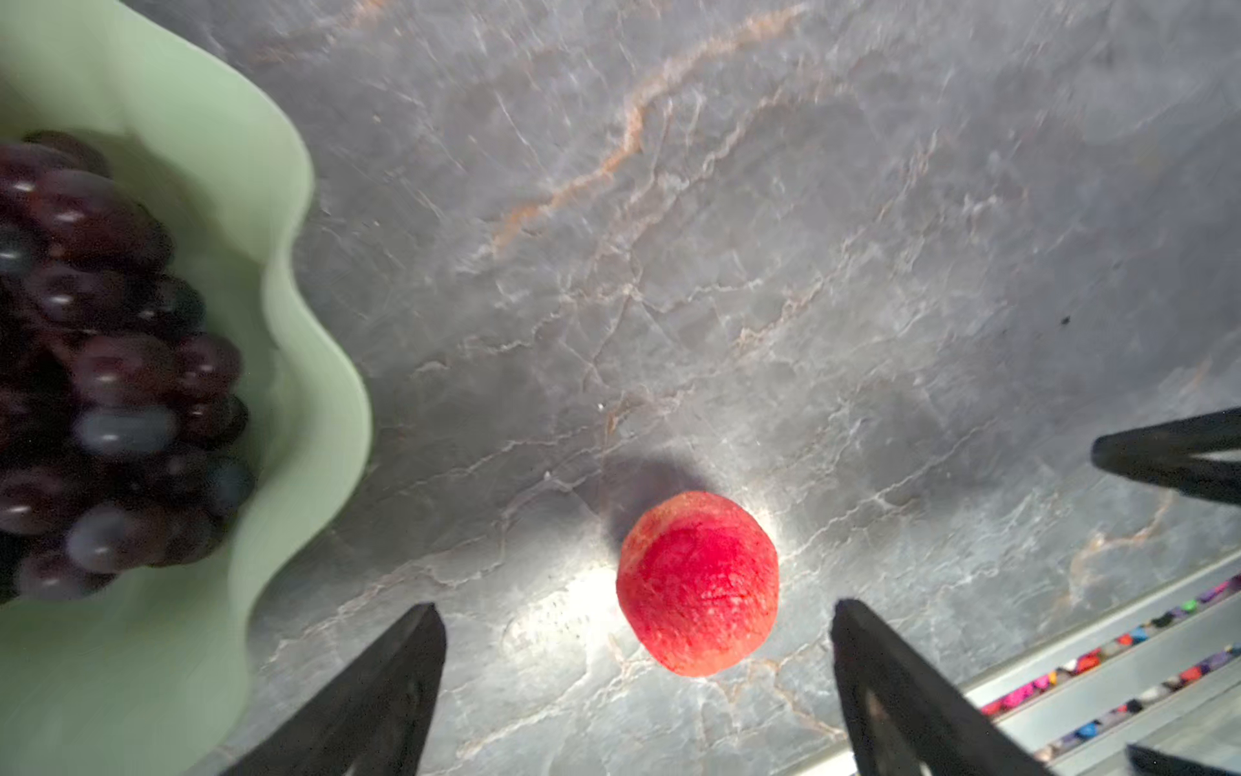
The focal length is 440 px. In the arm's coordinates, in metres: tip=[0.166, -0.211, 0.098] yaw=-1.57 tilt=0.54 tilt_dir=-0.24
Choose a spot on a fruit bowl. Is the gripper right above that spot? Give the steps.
Fruit bowl: at (123, 669)
Where the gripper would land: (592, 526)
Gap right in the picture ≈ -0.139 m
Gap up in the picture ≈ -0.025 m
Picture right, in the arm's axes = (cos(yaw), sin(yaw)) = (cos(-1.57), sin(-1.57)) = (0.001, -1.000)
Picture up, in the arm's axes = (-sin(yaw), cos(yaw)) = (1.000, 0.001)
Move = gap right × picture right + gap up × picture up = -0.139 × (0.001, -1.000) + (-0.025) × (1.000, 0.001) = (-0.025, 0.139) m
Goal = tip + move = (0.166, -0.211) + (-0.025, 0.139) = (0.141, -0.072) m
Distance to move = √((-0.025)² + 0.139²) = 0.141 m
Lined up (within 0.02 m)? 0.141 ≥ 0.02, so no
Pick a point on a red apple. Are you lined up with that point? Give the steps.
Red apple: at (700, 567)
Where the gripper would land: (592, 526)
Gap right in the picture ≈ 0.030 m
Gap up in the picture ≈ -0.001 m
Picture right, in the arm's axes = (cos(yaw), sin(yaw)) = (cos(-1.57), sin(-1.57)) = (0.001, -1.000)
Picture up, in the arm's axes = (-sin(yaw), cos(yaw)) = (1.000, 0.001)
Move = gap right × picture right + gap up × picture up = 0.030 × (0.001, -1.000) + (-0.001) × (1.000, 0.001) = (-0.001, -0.030) m
Goal = tip + move = (0.166, -0.211) + (-0.001, -0.030) = (0.165, -0.241) m
Distance to move = √((-0.001)² + (-0.030)²) = 0.030 m
Lined up (within 0.02 m)? 0.030 ≥ 0.02, so no
